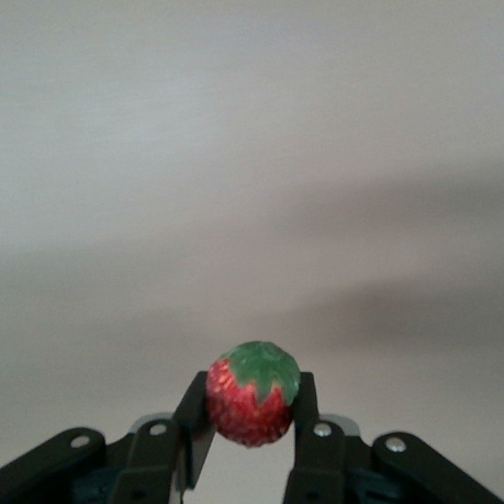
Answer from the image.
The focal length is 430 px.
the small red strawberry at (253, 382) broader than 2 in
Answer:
no
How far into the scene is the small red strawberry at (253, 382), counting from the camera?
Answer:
approx. 132 mm
